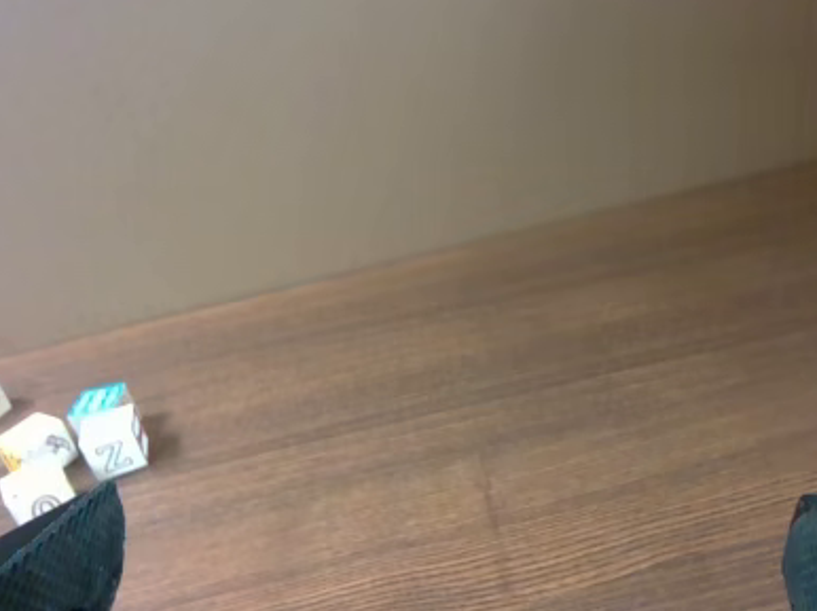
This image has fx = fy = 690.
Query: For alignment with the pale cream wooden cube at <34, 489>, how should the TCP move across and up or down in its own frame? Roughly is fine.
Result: 9 inches left, 8 inches down
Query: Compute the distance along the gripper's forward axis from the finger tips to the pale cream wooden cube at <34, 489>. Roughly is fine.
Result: ~9 inches
